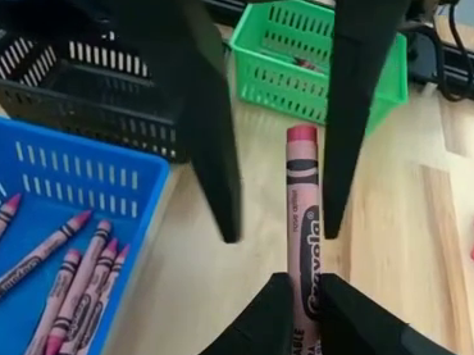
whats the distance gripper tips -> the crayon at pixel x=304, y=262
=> 0.9 centimetres
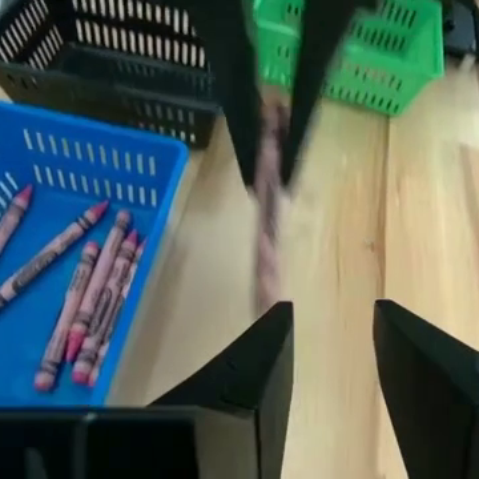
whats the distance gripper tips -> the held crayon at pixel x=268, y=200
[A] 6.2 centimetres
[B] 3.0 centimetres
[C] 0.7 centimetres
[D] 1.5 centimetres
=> A
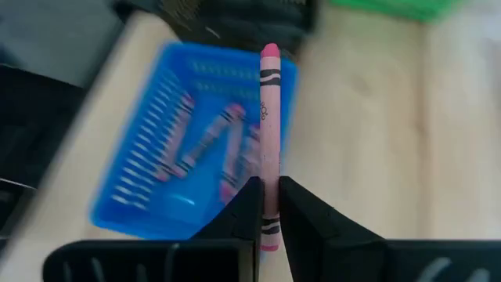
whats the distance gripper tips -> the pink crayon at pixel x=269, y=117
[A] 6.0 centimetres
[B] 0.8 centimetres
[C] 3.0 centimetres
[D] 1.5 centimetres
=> C
